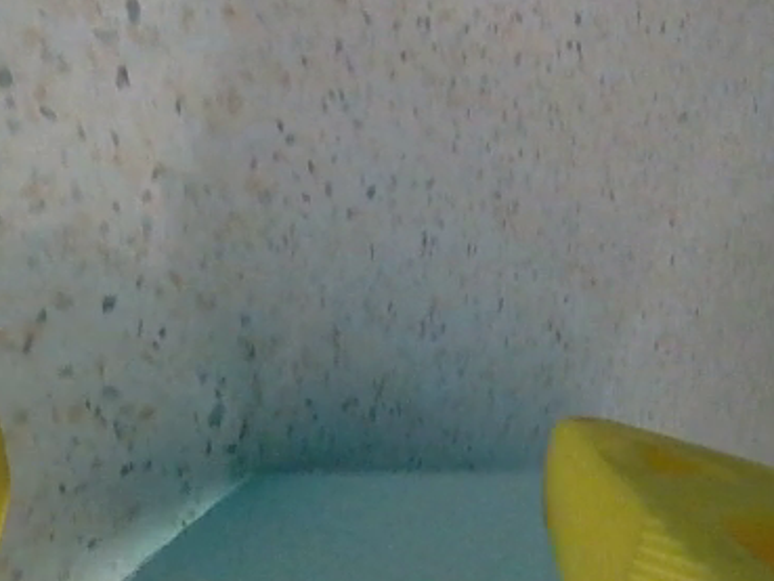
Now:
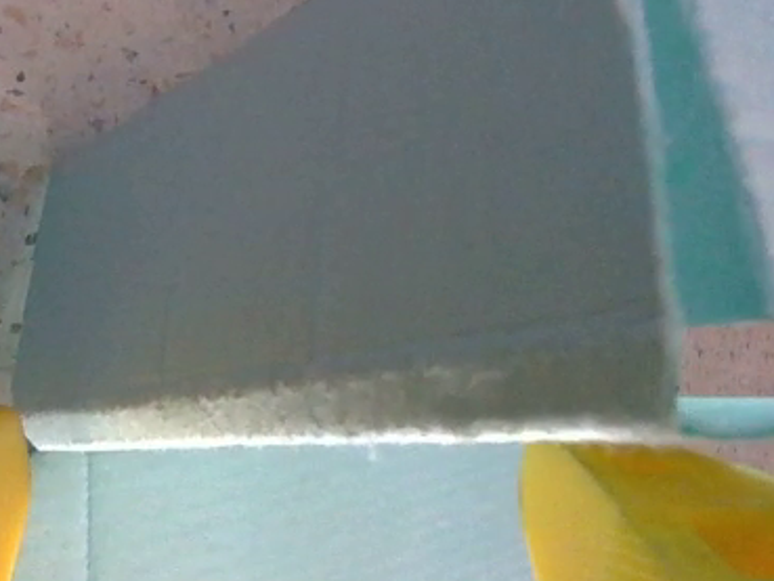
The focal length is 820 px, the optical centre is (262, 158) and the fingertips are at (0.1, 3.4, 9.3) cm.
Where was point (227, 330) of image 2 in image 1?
out of view
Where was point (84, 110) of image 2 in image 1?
[197, 364]
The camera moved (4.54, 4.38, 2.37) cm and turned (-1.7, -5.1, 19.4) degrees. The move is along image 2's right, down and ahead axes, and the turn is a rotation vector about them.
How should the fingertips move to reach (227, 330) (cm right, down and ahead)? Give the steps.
Match in image 1: out of view, so can't triangulate
Depth by eye ≈ 8.2 cm
Right of the camera = (x − centre x) × depth ÷ focal length = (227 − 262) × 8.2 ÷ 820 = -0.3 cm
Down from the camera = (y − centre y) × depth ÷ focal length = (330 − 158) × 8.2 ÷ 820 = 1.7 cm
From the fingertips = (right, down, depth) − fingertips = (-0.3, 1.7, 8.2) − (0.1, 3.4, 9.3) = (-0.4, -1.7, -1.1) cm
Between the fingers? no
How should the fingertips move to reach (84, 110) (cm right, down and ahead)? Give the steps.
Match in image 1: (197, 364)
Lens distortion: small
Without the rotation = (197, 364) rotated by (1.7, 5.1, -19.4) degrees = (336, 336)
Disparity in x = 336 − 84 = 252 px
Pixels from centre = 336 − 262 = 74 px
Depth = (focal length × move right − pixels from centre × move ahead) ÷ disparity = (820 × 4.54 − 74 × 2.37) ÷ 252 = (3722.8 − 175.38) ÷ 252 = 3547.42 ÷ 252 = 14.1 cm
Right of the camera = (x − centre x) × depth ÷ focal length = (84 − 262) × 14.1 ÷ 820 = -3.1 cm
Down from the camera = (y − centre y) × depth ÷ focal length = (110 − 158) × 14.1 ÷ 820 = -0.8 cm
From the fingertips = (right, down, depth) − fingertips = (-3.1, -0.8, 14.1) − (0.1, 3.4, 9.3) = (-3.2, -4.2, 4.8) cm
Between the fingers? no
